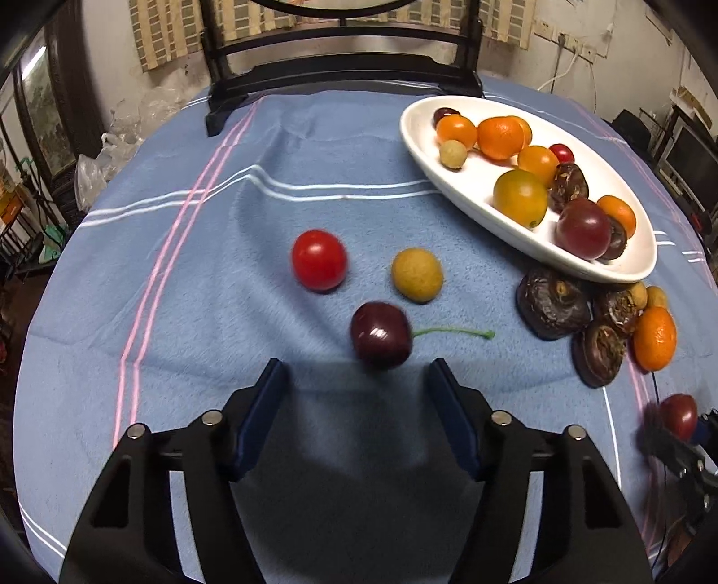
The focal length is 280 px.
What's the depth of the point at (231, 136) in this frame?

Maybe 0.242 m.

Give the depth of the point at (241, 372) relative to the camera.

That's 0.118 m.

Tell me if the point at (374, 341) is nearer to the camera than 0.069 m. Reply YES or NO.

NO

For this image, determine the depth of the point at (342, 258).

It's about 0.133 m away.

